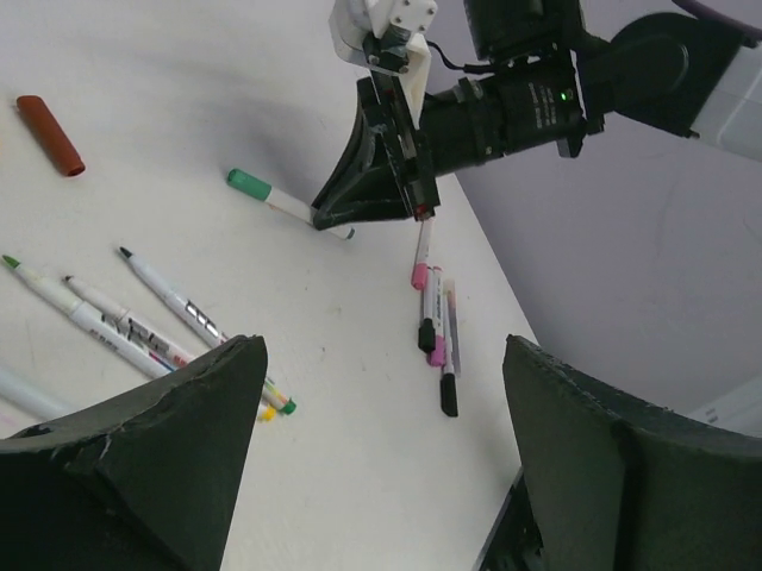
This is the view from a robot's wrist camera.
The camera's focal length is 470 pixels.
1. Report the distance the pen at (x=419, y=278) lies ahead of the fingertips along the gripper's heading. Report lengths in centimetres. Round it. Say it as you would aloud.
Twenty-three centimetres.
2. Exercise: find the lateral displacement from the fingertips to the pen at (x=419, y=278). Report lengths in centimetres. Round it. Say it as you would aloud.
Right by four centimetres.
